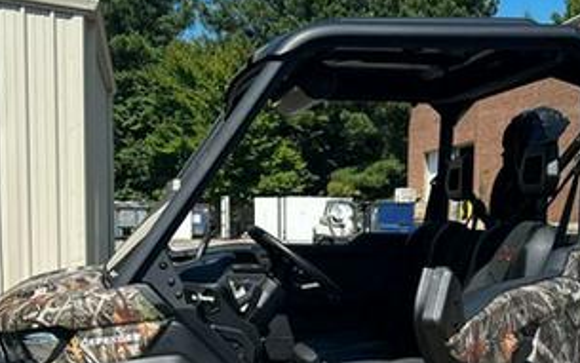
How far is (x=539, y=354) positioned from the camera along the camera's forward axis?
264 centimetres

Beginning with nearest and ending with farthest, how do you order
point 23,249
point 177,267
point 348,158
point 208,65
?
point 177,267, point 23,249, point 348,158, point 208,65

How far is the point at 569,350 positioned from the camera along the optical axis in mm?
2744

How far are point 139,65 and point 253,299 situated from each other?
44711 millimetres

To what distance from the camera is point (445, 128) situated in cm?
458

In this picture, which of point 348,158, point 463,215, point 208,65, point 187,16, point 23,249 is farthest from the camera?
point 187,16

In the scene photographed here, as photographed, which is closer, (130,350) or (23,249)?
(130,350)

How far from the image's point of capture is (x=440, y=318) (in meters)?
2.36

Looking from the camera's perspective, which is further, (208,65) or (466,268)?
(208,65)

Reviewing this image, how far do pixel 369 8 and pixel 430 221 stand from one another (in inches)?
1614

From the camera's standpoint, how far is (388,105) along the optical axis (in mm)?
4693

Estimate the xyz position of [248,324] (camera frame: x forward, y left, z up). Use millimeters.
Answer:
(3256, 150, -520)

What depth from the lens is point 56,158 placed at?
1049cm

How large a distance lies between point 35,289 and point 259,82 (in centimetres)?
97

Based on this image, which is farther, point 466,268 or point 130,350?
point 466,268

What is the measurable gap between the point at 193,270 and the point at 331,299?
1.11 metres

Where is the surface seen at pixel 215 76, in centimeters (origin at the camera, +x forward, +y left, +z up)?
(3774, 306, 436)

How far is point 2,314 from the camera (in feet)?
9.23

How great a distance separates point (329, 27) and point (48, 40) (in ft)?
26.7

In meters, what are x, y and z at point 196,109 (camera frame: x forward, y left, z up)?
(36.79, 3.75, 2.93)

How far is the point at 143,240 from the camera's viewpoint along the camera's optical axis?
2.91 metres

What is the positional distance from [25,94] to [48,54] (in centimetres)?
53

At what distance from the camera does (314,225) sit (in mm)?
25733
